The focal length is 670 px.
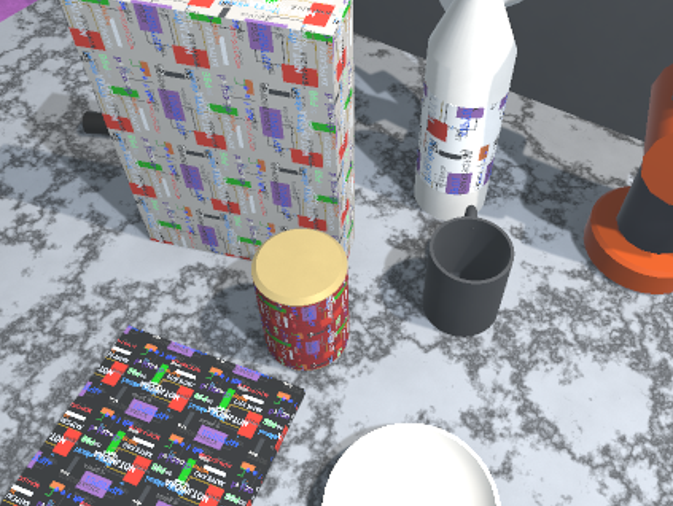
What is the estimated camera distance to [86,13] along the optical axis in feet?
1.55

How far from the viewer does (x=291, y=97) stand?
480 mm

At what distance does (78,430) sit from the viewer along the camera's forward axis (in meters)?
0.55

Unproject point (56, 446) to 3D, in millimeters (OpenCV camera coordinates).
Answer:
(-215, 149, 545)

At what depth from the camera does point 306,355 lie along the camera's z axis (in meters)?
0.56

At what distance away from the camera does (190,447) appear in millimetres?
539

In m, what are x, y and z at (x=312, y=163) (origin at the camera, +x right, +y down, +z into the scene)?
(-0.018, -0.071, 0.527)

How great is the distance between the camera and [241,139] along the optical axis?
20.80 inches

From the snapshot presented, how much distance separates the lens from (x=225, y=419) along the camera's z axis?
1.813 ft

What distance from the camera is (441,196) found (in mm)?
660

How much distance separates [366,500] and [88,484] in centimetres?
20.8

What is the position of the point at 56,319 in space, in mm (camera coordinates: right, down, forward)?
(-249, 58, 627)

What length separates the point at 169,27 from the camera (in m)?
0.46
